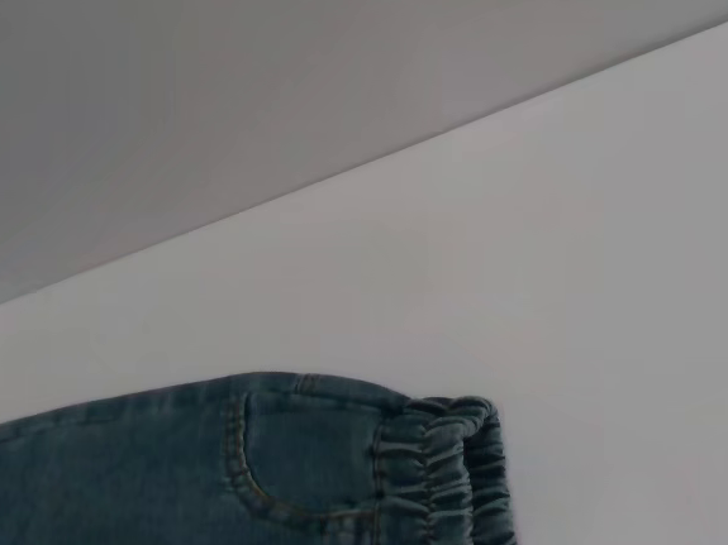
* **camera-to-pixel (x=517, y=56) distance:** 441 millimeters
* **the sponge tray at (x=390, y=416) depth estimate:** No sponge tray visible
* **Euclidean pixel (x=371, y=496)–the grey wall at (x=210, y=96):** 228 millimeters
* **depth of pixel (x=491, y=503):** 328 millimeters
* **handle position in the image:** Not found
